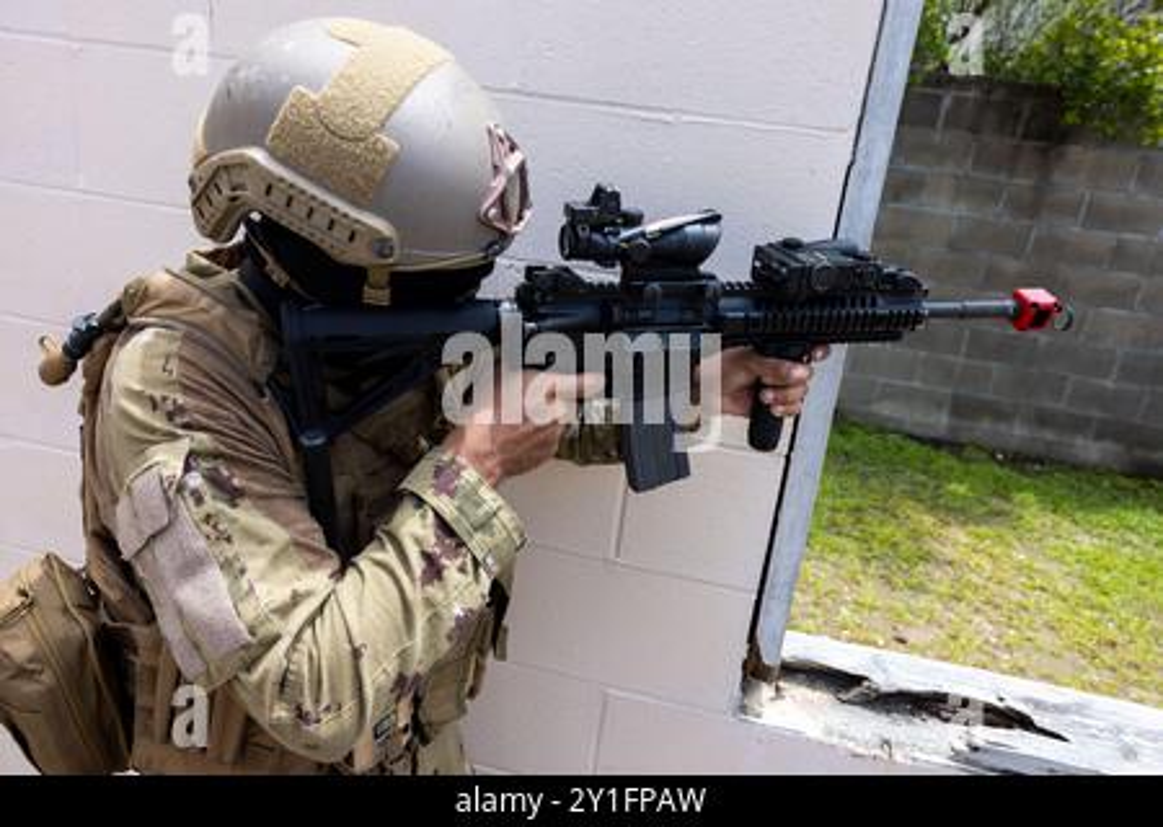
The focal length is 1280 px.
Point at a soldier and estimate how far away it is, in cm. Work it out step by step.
Location: (228, 453)
Edges: (275, 768), (373, 24)
Apparent span = √((373 − 275)² + (768 − 24)²) = 750 px
Physical span ≈ 70.5 cm
Distance from the camera = focal length × physical span ÷ apparent span = 1280 × 70.5 ÷ 750 = 120.3 cm
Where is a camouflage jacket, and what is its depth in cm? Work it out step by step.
Location: (267, 541)
Edges: (117, 339), (458, 768)
Apparent span = √((458 − 117)² + (768 − 339)²) = 548 px
Physical span ≈ 50.9 cm
Distance from the camera = focal length × physical span ÷ apparent span = 1280 × 50.9 ÷ 548 = 118.9 cm
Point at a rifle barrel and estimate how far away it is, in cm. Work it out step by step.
Location: (973, 308)
Edges: (926, 308), (1016, 308)
Apparent span = 1016 − 926 = 90 px
Physical span ≈ 9.8 cm
Distance from the camera = focal length × physical span ÷ apparent span = 1280 × 9.8 ÷ 90 = 139.4 cm
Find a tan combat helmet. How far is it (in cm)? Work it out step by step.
Location: (360, 151)
Edges: (205, 112), (528, 197)
Apparent span = √((528 − 205)² + (197 − 112)²) = 334 px
Physical span ≈ 31.2 cm
Distance from the camera = focal length × physical span ÷ apparent span = 1280 × 31.2 ÷ 334 = 119.6 cm
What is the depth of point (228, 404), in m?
1.214
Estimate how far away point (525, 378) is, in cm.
130.2
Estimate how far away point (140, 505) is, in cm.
115.5
